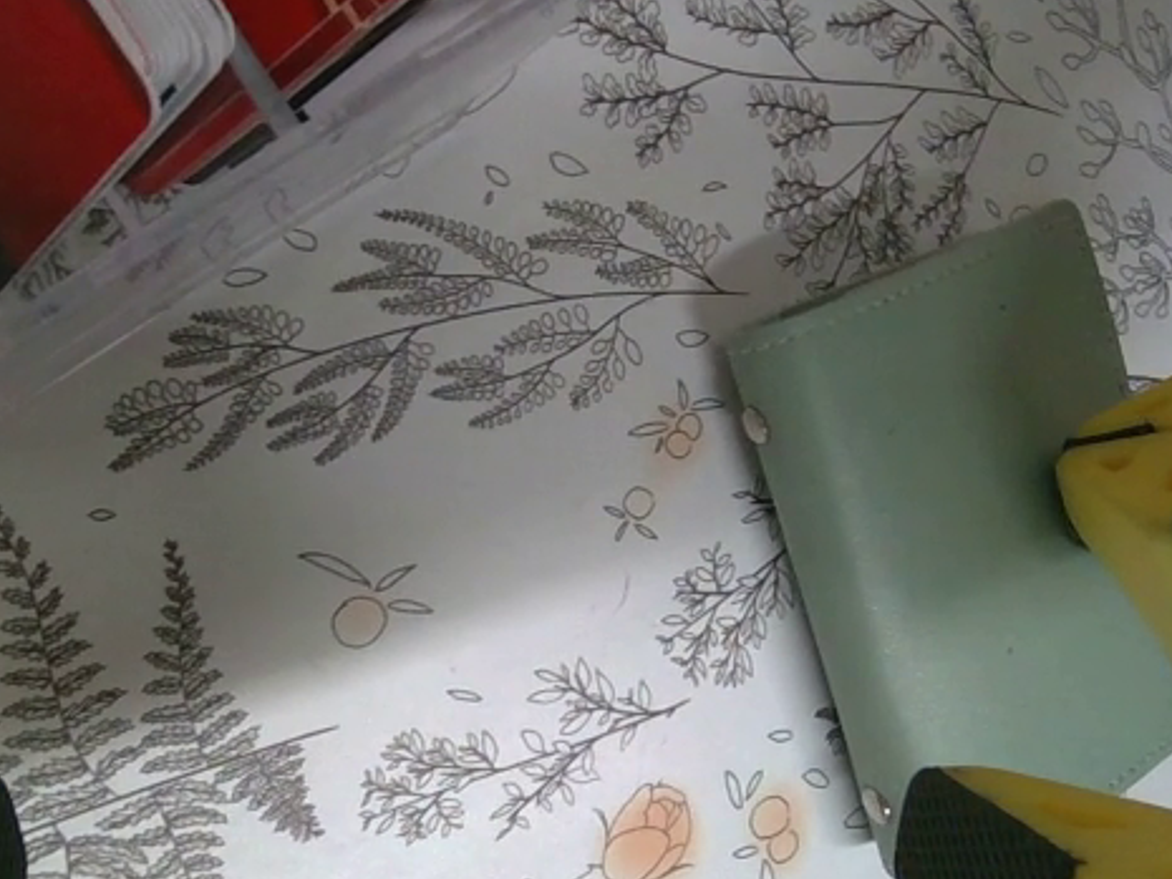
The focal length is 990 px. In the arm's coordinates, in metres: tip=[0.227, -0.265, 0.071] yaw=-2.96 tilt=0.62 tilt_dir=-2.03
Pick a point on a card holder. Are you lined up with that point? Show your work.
Card holder: pixel (918, 394)
Where the gripper would land if it went straight down: (308, 700)
Gap right in the picture ≈ 0.097 m
Gap up in the picture ≈ 0.046 m
Picture right, in the arm's axes = (cos(yaw), sin(yaw)) = (cos(-2.96), sin(-2.96)) = (-0.984, -0.181)
Picture up, in the arm's axes = (-sin(yaw), cos(yaw)) = (0.181, -0.984)
Move = gap right · picture right + gap up · picture up = 0.097 · (-0.984, -0.181) + 0.046 · (0.181, -0.984) = (-0.087, -0.063) m
New position = tip + move = (0.227, -0.265) + (-0.087, -0.063) = (0.140, -0.328) m
Distance to move = √((-0.087)² + (-0.063)²) = 0.107 m
Lined up (within 0.02 m)? 0.107 ≥ 0.02, so no
